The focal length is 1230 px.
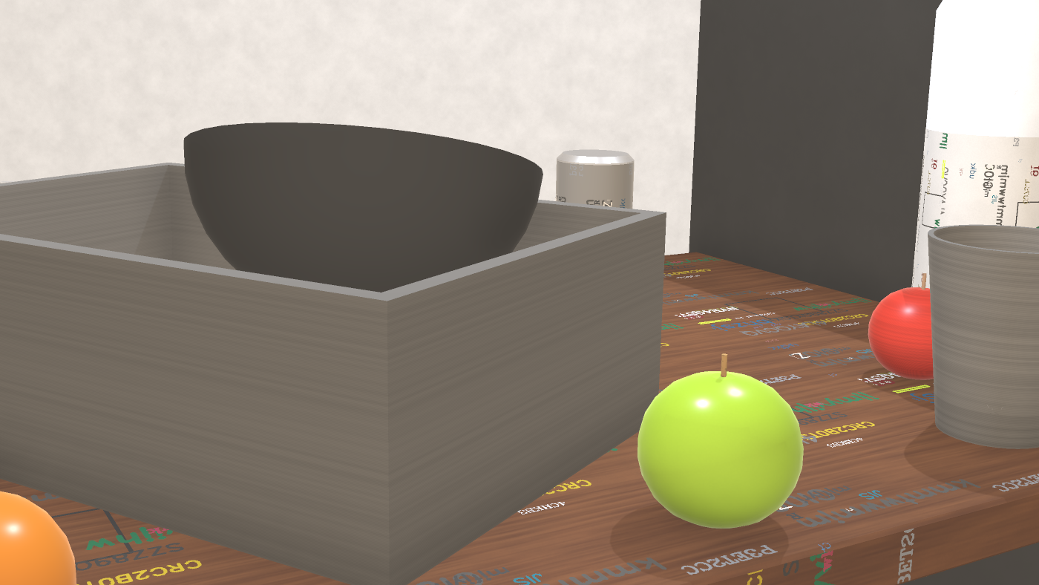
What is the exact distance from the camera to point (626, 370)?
25.91 inches

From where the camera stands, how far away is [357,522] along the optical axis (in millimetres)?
487

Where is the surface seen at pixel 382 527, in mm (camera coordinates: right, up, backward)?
(-54, -92, -480)

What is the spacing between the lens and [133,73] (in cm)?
317.5

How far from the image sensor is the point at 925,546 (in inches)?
22.46

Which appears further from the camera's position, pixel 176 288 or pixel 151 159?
pixel 151 159

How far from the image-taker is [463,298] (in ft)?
1.658

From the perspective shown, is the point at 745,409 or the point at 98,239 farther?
the point at 98,239

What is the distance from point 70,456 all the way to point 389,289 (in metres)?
0.167

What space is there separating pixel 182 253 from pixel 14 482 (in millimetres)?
290

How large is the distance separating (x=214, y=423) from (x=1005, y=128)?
0.530 meters

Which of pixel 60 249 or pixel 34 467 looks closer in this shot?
pixel 60 249

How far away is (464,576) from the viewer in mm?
503

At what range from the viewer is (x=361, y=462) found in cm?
48.0

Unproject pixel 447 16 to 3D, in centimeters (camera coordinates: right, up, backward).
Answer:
(-18.8, 71.7, -319.0)

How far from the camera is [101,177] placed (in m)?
0.801

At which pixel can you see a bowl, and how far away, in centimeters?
(355, 201), 56.6 centimeters
